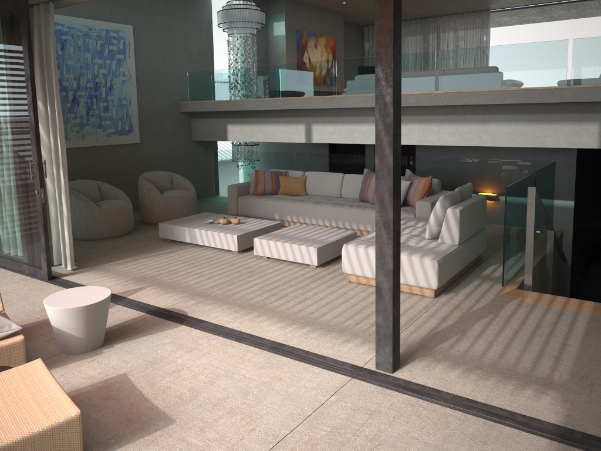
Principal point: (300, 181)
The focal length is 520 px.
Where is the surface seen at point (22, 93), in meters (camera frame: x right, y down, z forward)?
(-2.89, -0.92, 5.39)

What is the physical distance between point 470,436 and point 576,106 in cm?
504

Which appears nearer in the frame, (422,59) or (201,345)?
(201,345)

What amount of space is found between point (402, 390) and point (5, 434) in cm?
216

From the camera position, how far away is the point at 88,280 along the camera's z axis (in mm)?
5480

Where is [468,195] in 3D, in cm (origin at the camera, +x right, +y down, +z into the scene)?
(185, 15, 572)

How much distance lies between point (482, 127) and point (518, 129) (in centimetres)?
48

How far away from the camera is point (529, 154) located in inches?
331

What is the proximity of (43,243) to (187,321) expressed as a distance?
2.16m

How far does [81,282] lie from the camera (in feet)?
17.8

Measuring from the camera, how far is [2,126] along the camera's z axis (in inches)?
225

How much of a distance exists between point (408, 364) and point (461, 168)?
492 cm

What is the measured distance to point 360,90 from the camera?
8.07 meters

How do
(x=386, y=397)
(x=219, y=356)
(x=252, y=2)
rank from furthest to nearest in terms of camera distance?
(x=252, y=2) → (x=219, y=356) → (x=386, y=397)

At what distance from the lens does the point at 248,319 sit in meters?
4.36

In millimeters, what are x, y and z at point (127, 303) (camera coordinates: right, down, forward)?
(-1603, 1121, 4792)

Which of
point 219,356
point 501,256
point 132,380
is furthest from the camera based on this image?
point 501,256

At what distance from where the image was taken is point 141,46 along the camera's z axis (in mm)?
9312

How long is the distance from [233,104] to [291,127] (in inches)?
46.0

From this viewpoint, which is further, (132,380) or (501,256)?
(501,256)

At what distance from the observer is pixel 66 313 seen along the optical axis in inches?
146

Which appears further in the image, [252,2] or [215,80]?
[252,2]

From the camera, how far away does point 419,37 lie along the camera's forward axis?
14.9 metres
